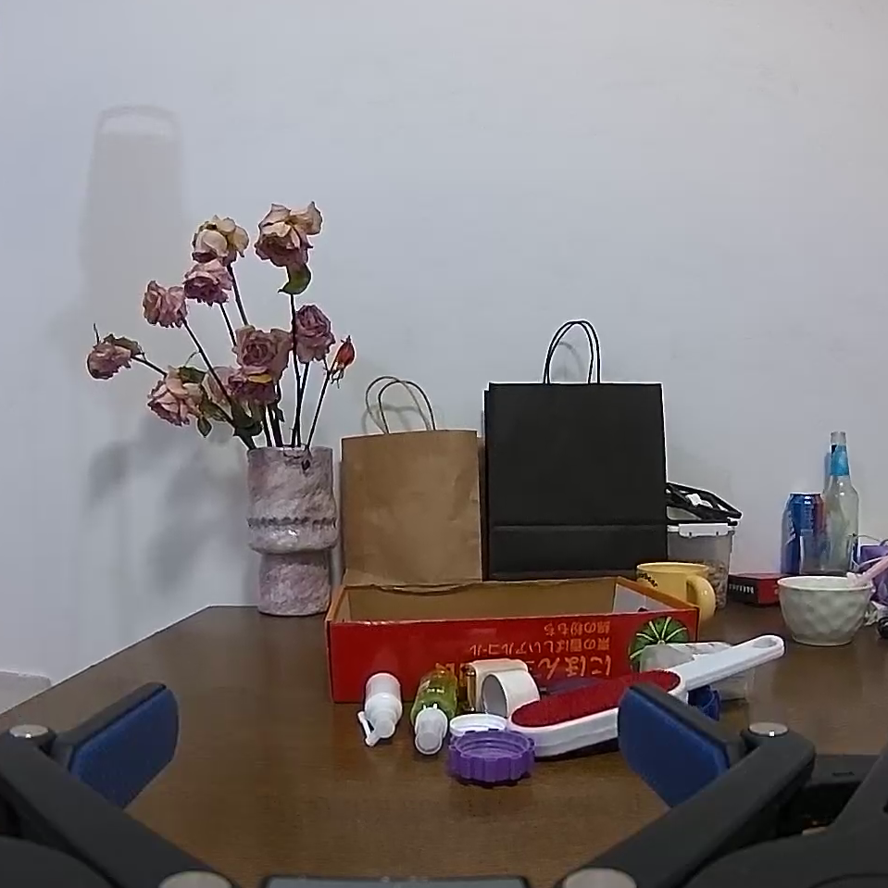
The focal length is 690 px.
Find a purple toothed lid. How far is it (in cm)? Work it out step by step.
Location: (478, 756)
Edge pixels: (447, 757), (533, 757)
Span in the image = 533 - 447 = 86 px
Real span ~ 5.2 cm
Distance = focal length * real span / span in the image = 690 * 5.2 / 86 = 41.7 cm
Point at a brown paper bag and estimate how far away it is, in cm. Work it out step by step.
Location: (411, 488)
Edge pixels: (340, 482), (479, 479)
Span in the image = sqrt((479 - 340)**2 + (482 - 479)**2) = 139 px
Real span ~ 20.5 cm
Distance = focal length * real span / span in the image = 690 * 20.5 / 139 = 101.8 cm
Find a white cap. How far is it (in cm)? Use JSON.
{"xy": [431, 721], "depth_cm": 44.9}
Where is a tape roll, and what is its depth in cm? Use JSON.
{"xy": [504, 688], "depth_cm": 47.2}
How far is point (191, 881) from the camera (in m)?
0.061
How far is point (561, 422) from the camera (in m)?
0.918
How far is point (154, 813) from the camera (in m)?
0.353
